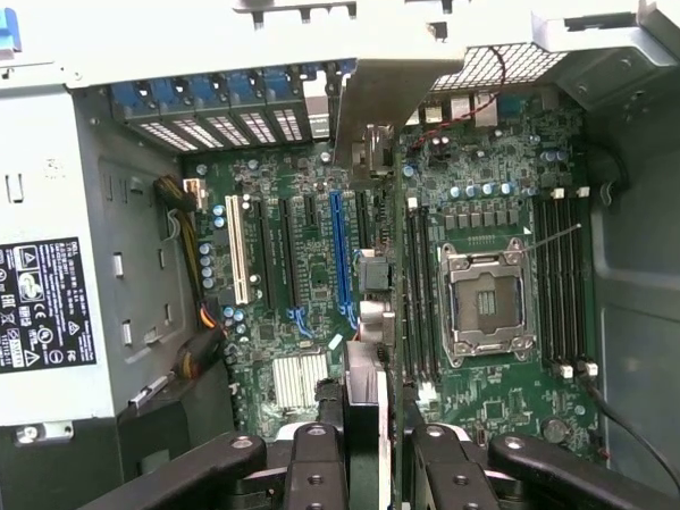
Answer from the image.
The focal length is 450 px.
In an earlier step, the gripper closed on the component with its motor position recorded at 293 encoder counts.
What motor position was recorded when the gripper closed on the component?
293 encoder counts
How far off is the spot at column 226, row 125 from whoever took this picture?
28.9 centimetres
What's the range from the camera to the spot at column 13, row 82?
21.5 centimetres
Please identify which of the spot at column 646, row 312 and the spot at column 330, row 88 is nearest the camera.
the spot at column 330, row 88
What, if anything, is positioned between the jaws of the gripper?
An upright component seen nearly edge-on, which includes a thin green board, is between the jaws.
Does the spot at column 274, row 36 or the spot at column 364, row 404 sit farther from the camera?
the spot at column 274, row 36
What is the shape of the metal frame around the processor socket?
The metal frame around the processor socket is roughly rectangular.
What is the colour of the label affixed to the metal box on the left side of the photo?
The label is black with white markings.
